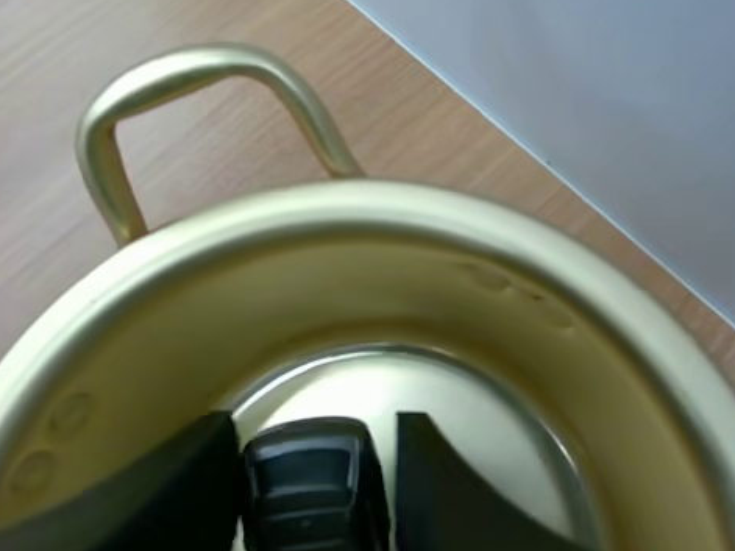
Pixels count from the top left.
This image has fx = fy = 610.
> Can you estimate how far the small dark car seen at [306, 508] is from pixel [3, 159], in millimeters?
~200 millimeters
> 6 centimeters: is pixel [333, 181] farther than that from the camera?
yes
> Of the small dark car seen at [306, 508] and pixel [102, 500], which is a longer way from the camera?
the small dark car seen at [306, 508]
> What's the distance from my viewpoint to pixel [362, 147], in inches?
~8.2 inches
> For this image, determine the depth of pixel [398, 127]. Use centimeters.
~20.8 centimeters
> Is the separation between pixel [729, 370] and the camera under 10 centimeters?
no
